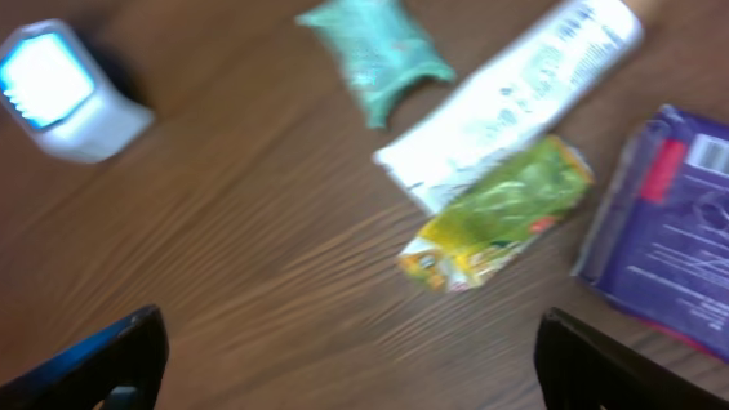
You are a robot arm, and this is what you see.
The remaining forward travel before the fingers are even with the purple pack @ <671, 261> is 117 mm.
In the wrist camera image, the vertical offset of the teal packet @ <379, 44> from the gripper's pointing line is 27 mm up.
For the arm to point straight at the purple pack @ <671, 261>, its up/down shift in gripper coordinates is 65 mm down.
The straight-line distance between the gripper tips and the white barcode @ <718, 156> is 243 mm.
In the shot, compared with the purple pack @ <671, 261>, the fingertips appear lower.
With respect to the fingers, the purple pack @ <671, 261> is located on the right.
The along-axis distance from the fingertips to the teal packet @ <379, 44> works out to 284 mm.
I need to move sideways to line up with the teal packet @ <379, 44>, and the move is 24 mm to the right.
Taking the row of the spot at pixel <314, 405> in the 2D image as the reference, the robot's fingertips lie above it.
